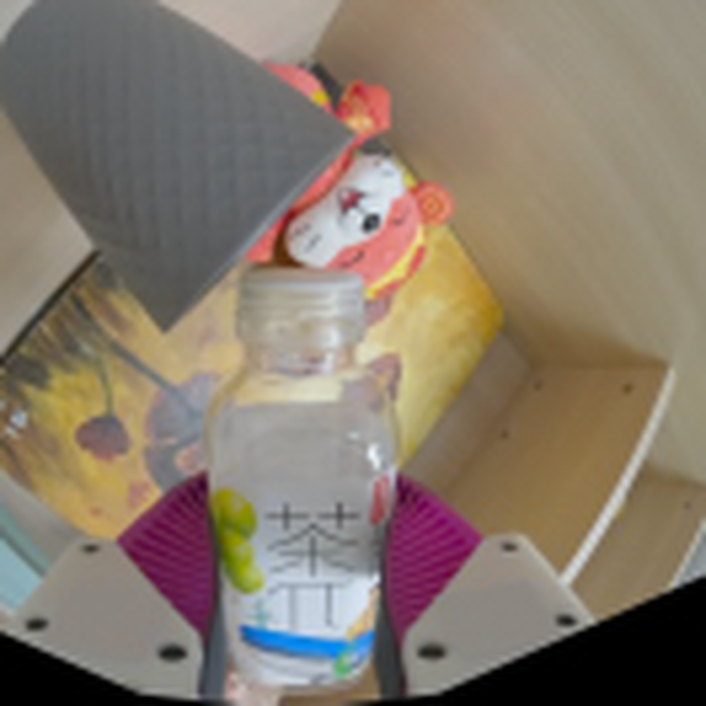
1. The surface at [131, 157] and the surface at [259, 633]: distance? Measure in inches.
Roughly 5.5 inches.
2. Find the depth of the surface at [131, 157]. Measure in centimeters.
Roughly 9.7 centimeters from the viewpoint.
